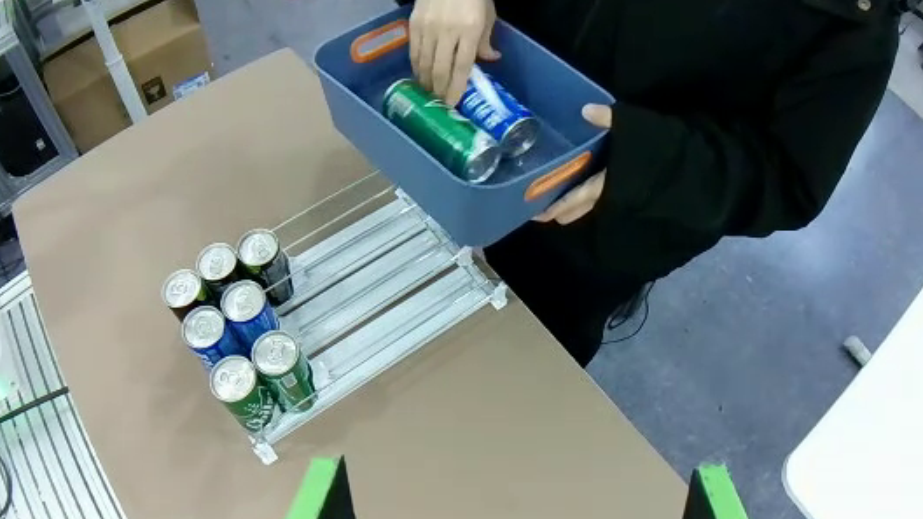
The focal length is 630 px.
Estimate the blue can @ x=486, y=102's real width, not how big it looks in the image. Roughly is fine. 47 mm
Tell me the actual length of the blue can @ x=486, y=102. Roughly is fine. 93 mm
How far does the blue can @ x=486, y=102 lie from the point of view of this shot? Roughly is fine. 612 mm
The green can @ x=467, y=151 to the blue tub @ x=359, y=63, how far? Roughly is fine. 185 mm
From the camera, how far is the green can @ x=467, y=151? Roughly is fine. 592 mm
